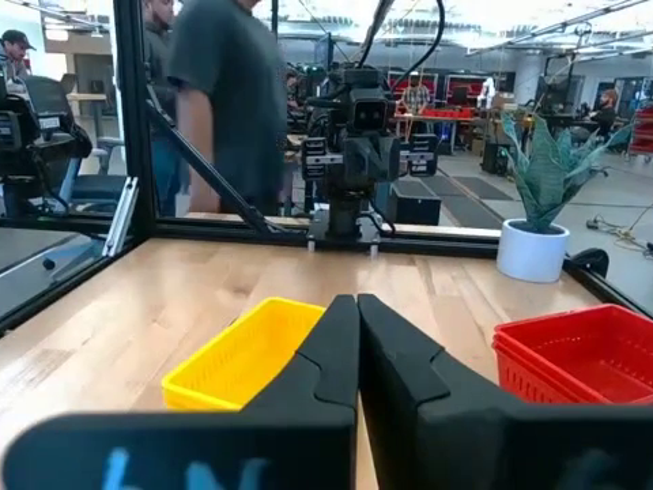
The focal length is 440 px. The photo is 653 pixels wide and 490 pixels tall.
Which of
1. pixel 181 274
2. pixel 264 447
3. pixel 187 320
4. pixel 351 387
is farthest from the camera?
pixel 181 274

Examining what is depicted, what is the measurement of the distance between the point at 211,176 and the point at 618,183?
19.177 feet

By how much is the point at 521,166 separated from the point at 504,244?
12.1cm

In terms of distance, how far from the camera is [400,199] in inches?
94.52

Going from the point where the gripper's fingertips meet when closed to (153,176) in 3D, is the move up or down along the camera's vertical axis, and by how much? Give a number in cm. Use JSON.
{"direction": "up", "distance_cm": 13.9}

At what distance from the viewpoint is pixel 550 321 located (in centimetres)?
39.3

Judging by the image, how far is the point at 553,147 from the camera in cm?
63.3

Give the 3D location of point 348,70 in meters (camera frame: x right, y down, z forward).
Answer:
(0.032, -0.250, 0.631)

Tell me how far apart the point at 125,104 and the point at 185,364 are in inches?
22.48

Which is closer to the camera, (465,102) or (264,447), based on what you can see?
(264,447)

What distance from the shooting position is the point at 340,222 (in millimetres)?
761

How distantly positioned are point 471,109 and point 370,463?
4800mm

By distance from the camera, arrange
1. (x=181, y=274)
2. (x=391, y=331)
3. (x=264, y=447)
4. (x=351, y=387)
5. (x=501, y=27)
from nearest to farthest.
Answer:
(x=264, y=447), (x=351, y=387), (x=391, y=331), (x=181, y=274), (x=501, y=27)

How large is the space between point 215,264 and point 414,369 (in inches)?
25.30

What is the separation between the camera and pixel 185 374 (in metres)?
0.297

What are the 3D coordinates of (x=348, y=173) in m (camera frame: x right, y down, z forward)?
(0.029, -0.093, 0.580)

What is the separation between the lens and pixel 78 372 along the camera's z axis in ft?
1.335

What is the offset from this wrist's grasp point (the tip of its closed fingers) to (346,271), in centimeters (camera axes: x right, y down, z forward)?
(2.1, 2.2, 56.5)

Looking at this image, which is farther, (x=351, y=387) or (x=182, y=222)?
(x=182, y=222)

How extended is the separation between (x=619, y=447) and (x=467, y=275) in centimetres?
67.7

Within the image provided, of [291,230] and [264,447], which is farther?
[291,230]

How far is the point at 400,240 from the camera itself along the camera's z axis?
2.582 feet

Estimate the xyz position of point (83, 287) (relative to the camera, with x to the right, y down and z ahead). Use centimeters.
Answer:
(-32.7, 5.8, 58.6)

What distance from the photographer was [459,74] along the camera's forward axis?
454.3 cm

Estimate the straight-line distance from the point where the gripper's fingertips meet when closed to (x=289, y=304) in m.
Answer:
0.298

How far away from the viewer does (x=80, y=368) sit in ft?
1.351

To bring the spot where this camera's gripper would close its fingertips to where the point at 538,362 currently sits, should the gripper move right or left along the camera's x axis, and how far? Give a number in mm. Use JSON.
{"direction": "right", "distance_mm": 154}
